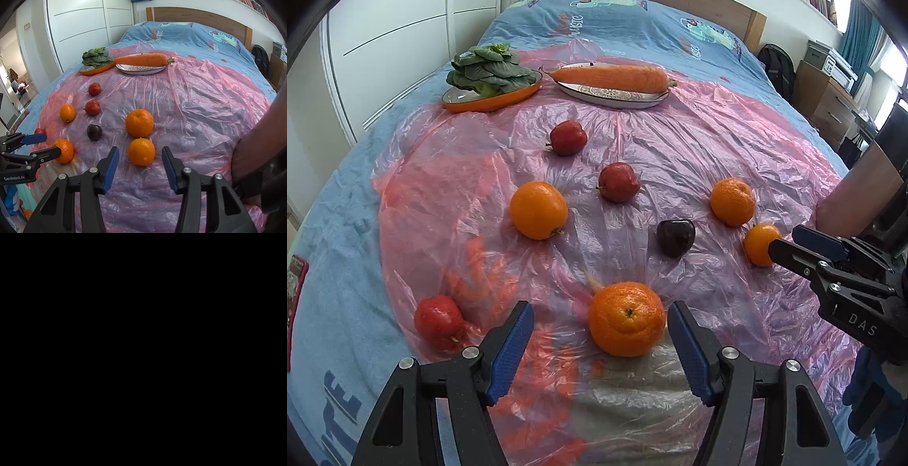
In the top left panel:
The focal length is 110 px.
Operator: How far is the orange dish near (93, 71) away from the surface at (116, 118)?
Robot: 0.27 meters
Operator: farther from camera: the crinkled pink plastic sheet near (197, 100) or the white oval plate near (132, 71)?
Robot: the white oval plate
Operator: From this vantage point, how far off is the dark plum near (94, 132)?
Robot: 0.17 meters
Operator: Could you check which is nearer to the camera, the carrot near (141, 60) or the surface at (155, 184)?
Robot: the surface at (155, 184)
Operator: Range to the orange dish near (93, 71)?
Robot: 0.36 meters
Operator: Need depth of the surface at (154, 200) from the camera.
Robot: 0.11 meters
Operator: Can you tell if the surface at (154, 102) is more than 0.5 meters away from the camera? True or false?
Robot: false
Operator: how far between the white oval plate near (132, 71) and the dark plum near (94, 132)
Robot: 0.23 meters
